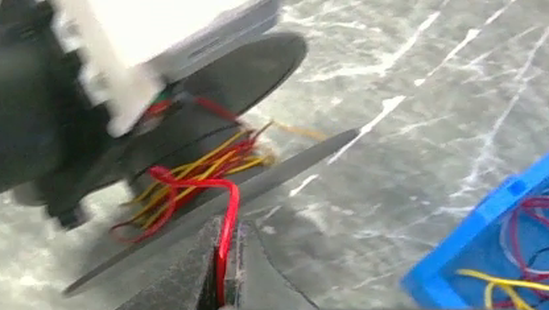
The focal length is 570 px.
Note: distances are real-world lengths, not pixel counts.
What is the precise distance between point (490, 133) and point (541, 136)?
4.6 centimetres

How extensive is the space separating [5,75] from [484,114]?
43.4cm

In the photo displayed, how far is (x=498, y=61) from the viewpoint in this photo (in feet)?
1.790

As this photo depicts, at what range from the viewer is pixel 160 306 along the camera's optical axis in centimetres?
8.8

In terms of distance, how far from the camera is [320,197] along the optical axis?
1.531 feet

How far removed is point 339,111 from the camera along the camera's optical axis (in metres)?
0.508

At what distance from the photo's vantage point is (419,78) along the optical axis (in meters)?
0.531

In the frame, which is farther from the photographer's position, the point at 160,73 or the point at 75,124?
the point at 75,124

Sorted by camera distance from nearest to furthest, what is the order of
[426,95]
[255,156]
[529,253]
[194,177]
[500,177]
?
[194,177]
[255,156]
[529,253]
[500,177]
[426,95]

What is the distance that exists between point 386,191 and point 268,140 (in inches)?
4.20

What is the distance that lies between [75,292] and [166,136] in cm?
17.9

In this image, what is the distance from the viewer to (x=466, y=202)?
0.473 m

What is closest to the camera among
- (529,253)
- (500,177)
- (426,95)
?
(529,253)

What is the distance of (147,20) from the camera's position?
0.459 feet

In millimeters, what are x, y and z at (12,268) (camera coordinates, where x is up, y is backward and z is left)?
(-85, -422, 198)

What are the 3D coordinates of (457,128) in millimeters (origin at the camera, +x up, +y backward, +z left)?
(23, -507, -159)

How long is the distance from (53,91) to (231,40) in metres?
0.070

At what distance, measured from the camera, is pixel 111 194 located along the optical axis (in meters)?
0.454

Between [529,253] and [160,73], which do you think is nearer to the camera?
[160,73]

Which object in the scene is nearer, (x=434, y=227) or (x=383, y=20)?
(x=434, y=227)

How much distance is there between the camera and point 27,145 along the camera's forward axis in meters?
0.185

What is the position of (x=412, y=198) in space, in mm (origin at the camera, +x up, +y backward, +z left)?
(-36, -472, -112)

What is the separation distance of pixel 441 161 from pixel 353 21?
0.537 ft
